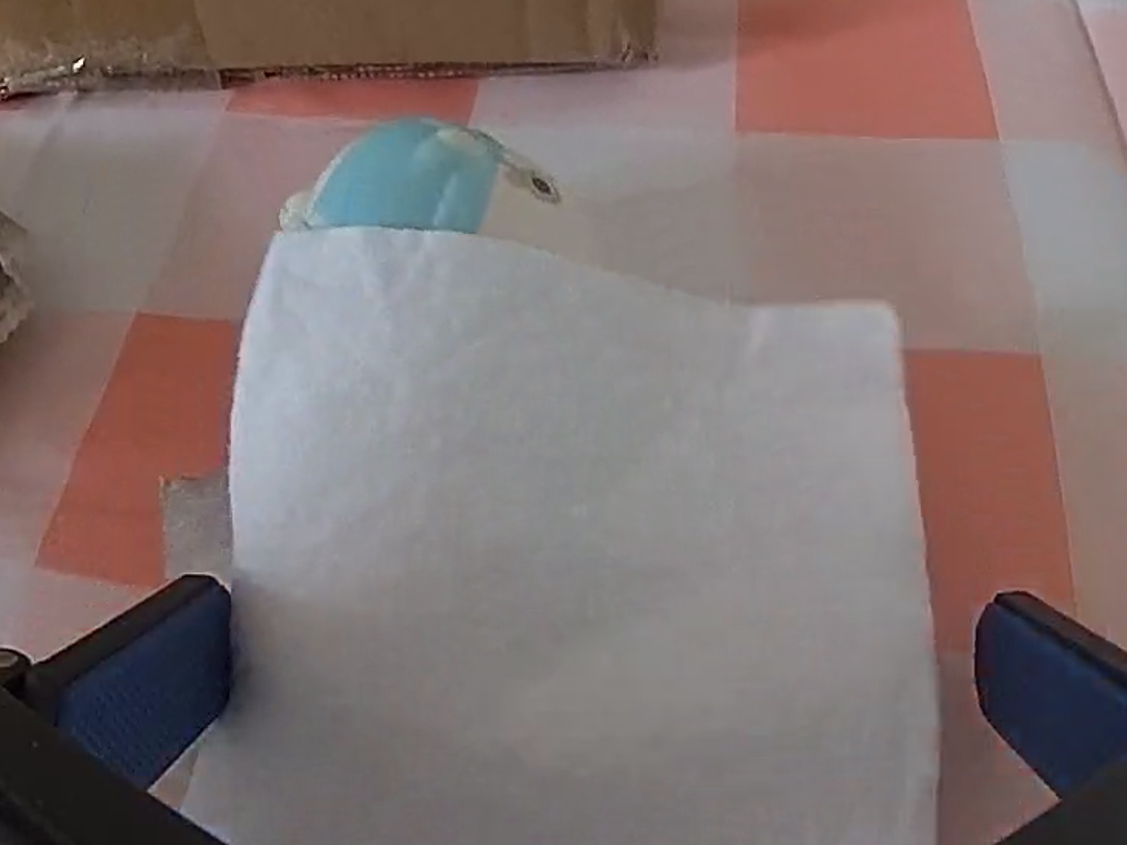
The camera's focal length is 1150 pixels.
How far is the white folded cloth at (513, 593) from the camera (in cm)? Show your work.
Actual span ≈ 8.1 cm
Endpoints: (236, 575), (929, 622)
Span in pixels = √((929 − 236)² + (622 − 575)²) = 695 px
Depth = focal length × actual span ÷ span in pixels = 1150 × 8.1 ÷ 695 = 13.4 cm
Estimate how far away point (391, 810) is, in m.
0.12
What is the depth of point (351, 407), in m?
0.14
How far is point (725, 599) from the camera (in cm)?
12.7
